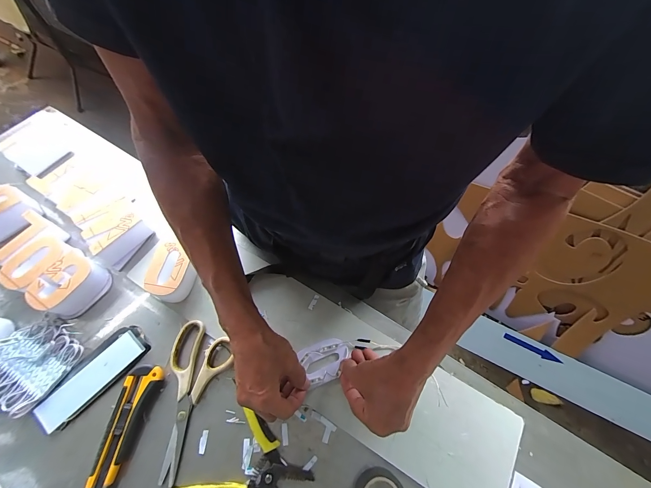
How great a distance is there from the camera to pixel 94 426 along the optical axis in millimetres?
369

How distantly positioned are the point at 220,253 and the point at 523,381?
132.0 centimetres

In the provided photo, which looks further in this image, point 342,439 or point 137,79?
point 342,439

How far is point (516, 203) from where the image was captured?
0.288 m

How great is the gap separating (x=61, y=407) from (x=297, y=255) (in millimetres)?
359

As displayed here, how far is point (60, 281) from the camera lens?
402mm

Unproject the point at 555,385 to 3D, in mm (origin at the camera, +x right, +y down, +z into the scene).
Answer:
(898, 551, 1104)

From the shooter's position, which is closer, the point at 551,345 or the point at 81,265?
the point at 81,265

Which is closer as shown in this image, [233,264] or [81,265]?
[233,264]

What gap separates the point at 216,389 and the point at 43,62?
2.515 meters

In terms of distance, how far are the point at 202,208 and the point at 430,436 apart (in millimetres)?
410

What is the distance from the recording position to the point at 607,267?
0.874 m

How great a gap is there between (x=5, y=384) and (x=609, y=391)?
1.728m

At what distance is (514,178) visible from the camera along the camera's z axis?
0.982ft

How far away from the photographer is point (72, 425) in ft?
1.198

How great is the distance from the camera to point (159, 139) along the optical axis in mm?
290

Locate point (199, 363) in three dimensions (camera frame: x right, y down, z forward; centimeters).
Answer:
(-18.0, 17.1, 40.3)

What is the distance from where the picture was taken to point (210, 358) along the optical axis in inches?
15.70

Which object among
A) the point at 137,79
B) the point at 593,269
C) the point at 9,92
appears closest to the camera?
the point at 137,79

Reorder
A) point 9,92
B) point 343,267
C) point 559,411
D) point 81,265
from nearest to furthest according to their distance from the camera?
1. point 343,267
2. point 81,265
3. point 559,411
4. point 9,92

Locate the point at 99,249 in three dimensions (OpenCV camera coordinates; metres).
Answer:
(-0.339, 0.008, 0.425)

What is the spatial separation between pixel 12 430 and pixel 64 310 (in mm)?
155

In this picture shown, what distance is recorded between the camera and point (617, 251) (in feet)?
2.723
